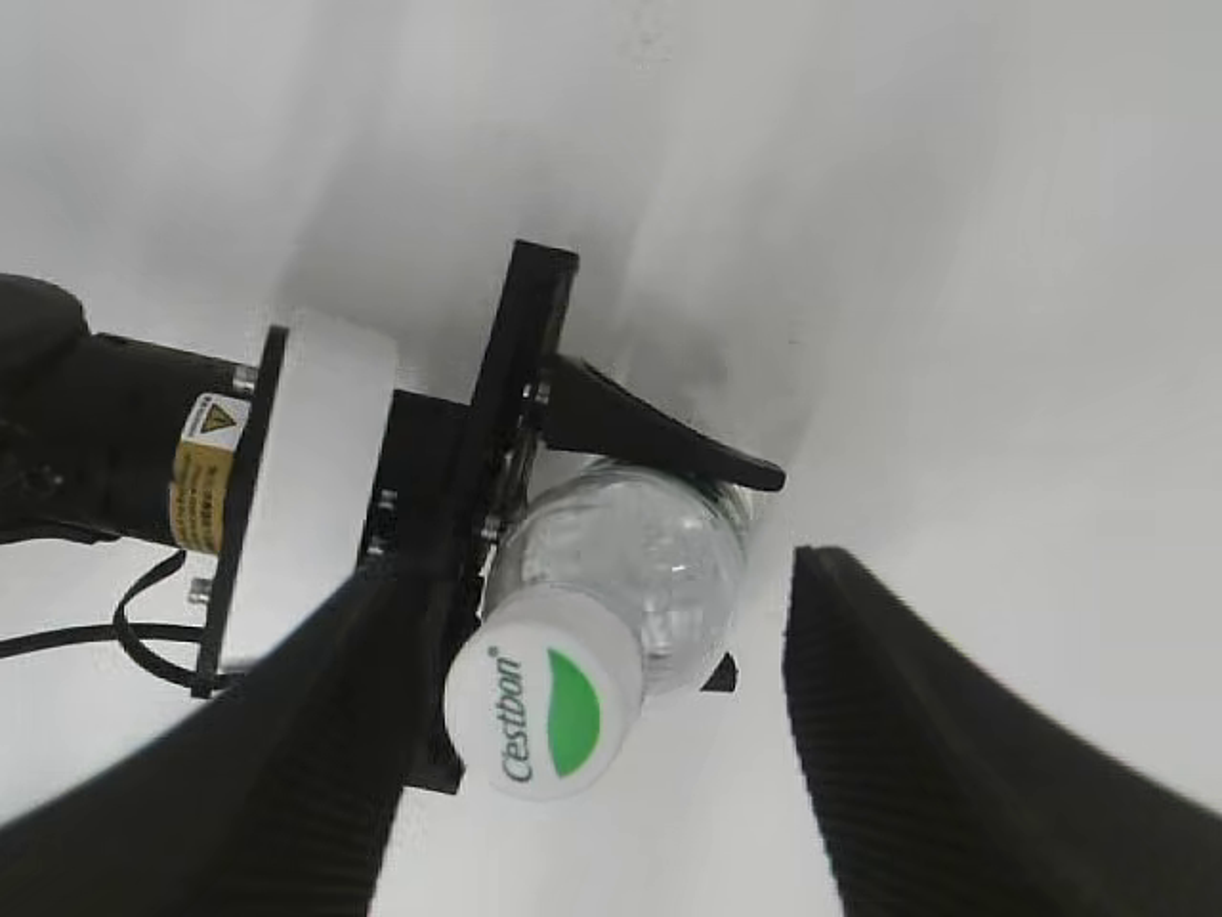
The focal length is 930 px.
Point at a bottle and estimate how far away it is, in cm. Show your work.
Position in the image: (640, 554)
Opposite edges: (488, 590), (706, 678)
Apparent span = sqrt((706 - 488)^2 + (678 - 590)^2) = 235 px
True span: about 5.3 cm
Distance from the camera = focal length * true span / apparent span = 930 * 5.3 / 235 = 21.0 cm
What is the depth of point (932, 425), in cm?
29.5
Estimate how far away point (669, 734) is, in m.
0.324
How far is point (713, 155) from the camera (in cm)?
30.4
